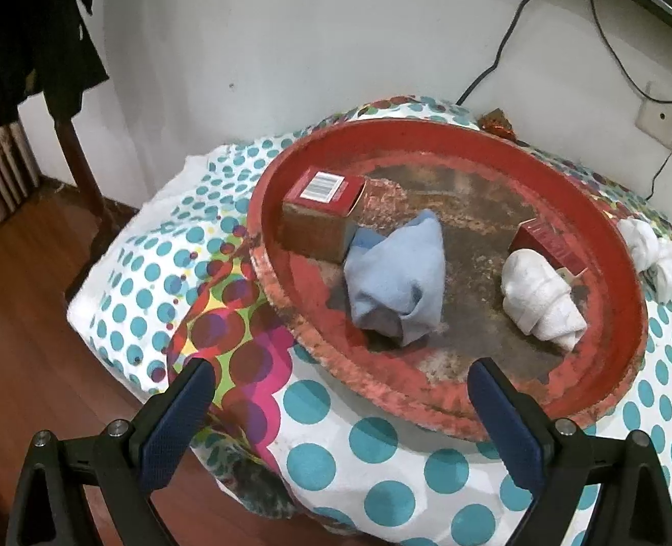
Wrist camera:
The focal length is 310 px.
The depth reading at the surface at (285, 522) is 0.560 m.
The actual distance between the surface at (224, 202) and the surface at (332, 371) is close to 0.445 m.
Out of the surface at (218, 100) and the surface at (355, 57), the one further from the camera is the surface at (218, 100).
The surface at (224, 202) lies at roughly 0.497 m from the camera.
